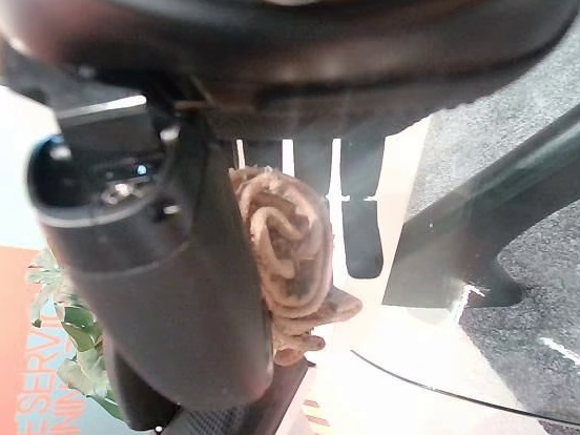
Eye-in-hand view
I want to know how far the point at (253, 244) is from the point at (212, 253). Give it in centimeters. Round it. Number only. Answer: 2
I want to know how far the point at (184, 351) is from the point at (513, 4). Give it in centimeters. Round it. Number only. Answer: 9
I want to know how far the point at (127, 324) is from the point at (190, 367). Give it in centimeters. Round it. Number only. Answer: 2
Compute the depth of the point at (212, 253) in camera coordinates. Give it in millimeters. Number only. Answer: 68
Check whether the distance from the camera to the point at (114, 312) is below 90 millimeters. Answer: yes
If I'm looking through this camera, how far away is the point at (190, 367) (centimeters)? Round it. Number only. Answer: 8
